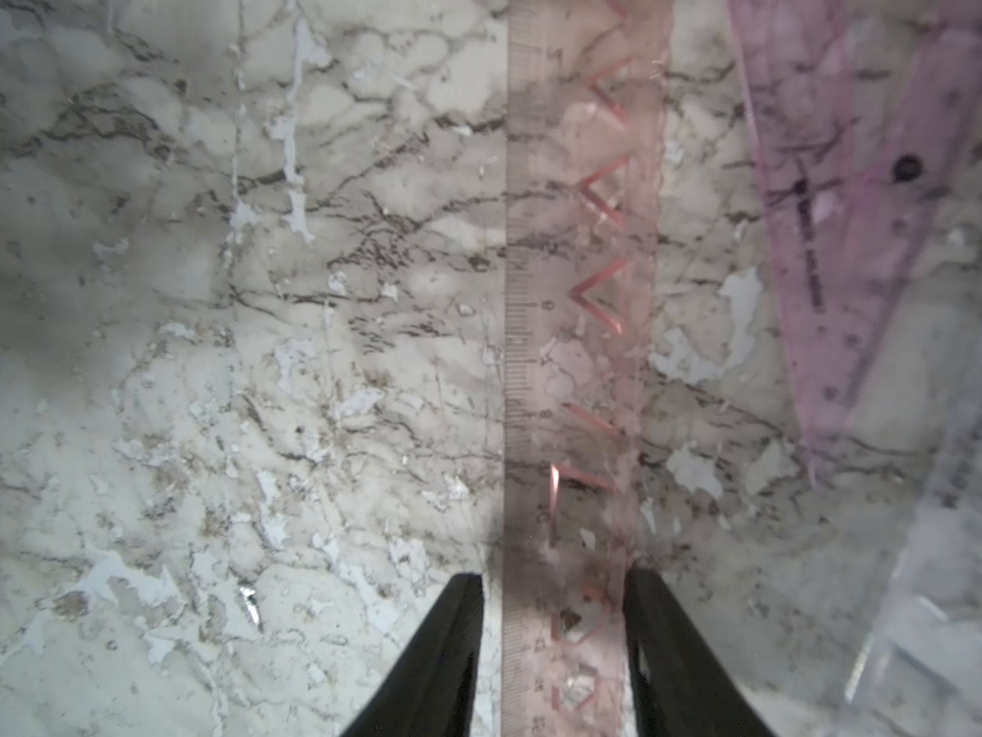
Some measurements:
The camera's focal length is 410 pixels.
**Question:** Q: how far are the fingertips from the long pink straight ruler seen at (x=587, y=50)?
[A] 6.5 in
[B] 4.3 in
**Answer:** B

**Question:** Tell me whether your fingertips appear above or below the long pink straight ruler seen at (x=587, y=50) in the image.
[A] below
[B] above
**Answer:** A

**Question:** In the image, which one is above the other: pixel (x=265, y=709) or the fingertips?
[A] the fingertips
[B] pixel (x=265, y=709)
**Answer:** A

